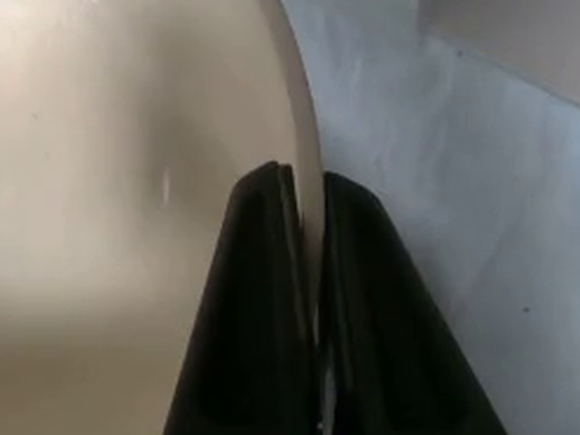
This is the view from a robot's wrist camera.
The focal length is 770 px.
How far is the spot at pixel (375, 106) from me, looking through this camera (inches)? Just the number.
26.9
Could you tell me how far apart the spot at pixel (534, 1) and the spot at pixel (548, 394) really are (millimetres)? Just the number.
314
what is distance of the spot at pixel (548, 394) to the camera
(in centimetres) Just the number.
64.5
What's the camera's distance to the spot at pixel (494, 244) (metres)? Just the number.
0.659
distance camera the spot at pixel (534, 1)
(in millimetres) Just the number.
551
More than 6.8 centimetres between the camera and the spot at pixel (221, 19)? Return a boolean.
true
